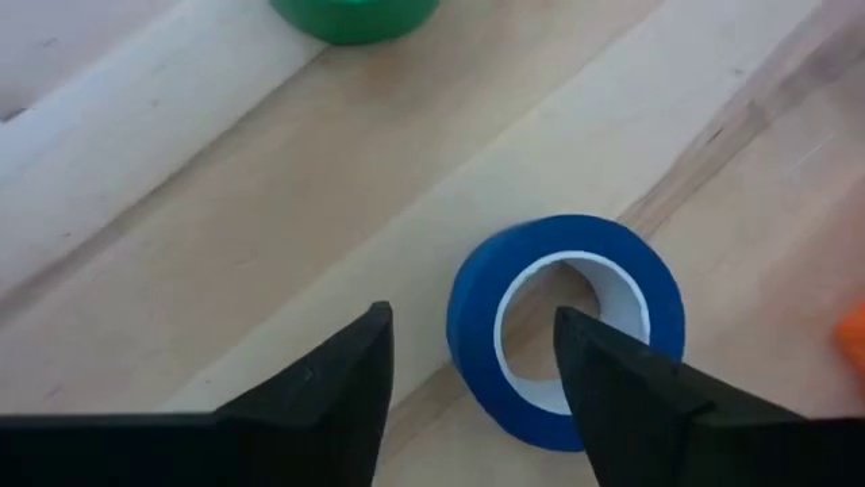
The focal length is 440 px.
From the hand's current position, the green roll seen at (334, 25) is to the left.
